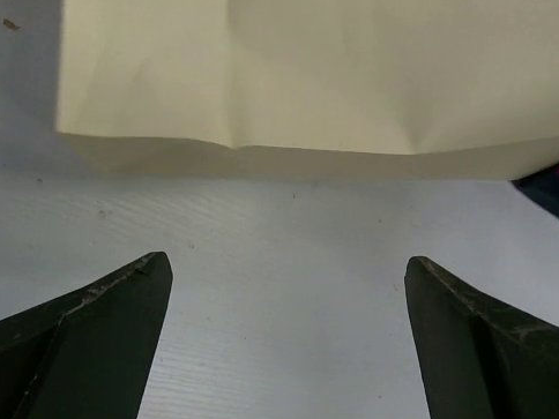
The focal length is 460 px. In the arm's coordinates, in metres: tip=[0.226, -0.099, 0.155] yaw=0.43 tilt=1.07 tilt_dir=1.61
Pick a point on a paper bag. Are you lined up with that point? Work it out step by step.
Paper bag: at (373, 54)
Spot straight below the gripper: (156, 254)
Error right in the picture ≈ 0.036 m
Error up in the picture ≈ 0.079 m
Picture right, in the arm's axes = (cos(yaw), sin(yaw)) = (cos(0.43), sin(0.43)) = (0.909, 0.417)
Picture up, in the arm's axes = (-sin(yaw), cos(yaw)) = (-0.417, 0.909)
Move = error right × picture right + error up × picture up = 0.036 × (0.909, 0.417) + 0.079 × (-0.417, 0.909) = (0.000, 0.087) m
New position = tip + move = (0.226, -0.099) + (0.000, 0.087) = (0.226, -0.012) m
Distance to move = √(0.000² + 0.087²) = 0.087 m
Lined up (within 0.02 m)? 0.087 ≥ 0.02, so no
